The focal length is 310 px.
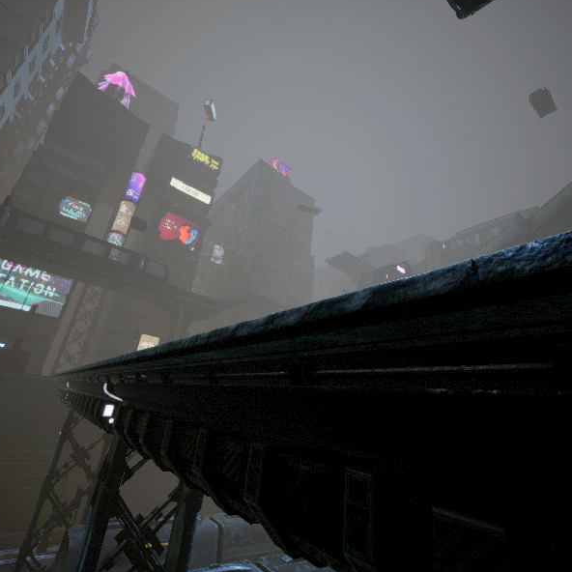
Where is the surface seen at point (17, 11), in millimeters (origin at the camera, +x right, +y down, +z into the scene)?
(-43426, -44552, 47998)

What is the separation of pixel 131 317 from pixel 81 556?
131 ft

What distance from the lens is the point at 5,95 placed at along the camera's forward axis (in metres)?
47.4

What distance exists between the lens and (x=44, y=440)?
2787 centimetres

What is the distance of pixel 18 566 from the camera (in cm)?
1619

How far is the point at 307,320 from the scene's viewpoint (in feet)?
5.91

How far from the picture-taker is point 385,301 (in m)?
1.42

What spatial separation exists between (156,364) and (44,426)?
31.4m

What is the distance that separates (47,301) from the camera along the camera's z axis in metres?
38.4

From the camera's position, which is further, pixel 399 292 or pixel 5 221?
pixel 5 221

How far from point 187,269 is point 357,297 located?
51281mm

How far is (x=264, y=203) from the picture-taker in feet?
214

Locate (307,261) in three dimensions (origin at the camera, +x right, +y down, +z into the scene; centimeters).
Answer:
(494, -585, 7174)

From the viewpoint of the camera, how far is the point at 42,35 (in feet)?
171

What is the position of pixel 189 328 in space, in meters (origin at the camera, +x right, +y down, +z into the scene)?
(-19.55, 8.40, 62.32)

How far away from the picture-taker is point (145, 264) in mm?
37416

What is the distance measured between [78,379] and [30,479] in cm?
1932

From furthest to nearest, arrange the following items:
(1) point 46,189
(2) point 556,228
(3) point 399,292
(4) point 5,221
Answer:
(1) point 46,189, (2) point 556,228, (4) point 5,221, (3) point 399,292

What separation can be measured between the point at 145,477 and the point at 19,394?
14.5m

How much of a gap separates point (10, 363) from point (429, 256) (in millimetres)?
63275

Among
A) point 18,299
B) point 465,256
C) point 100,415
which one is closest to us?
point 100,415

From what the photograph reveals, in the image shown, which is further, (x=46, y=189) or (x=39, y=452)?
(x=46, y=189)
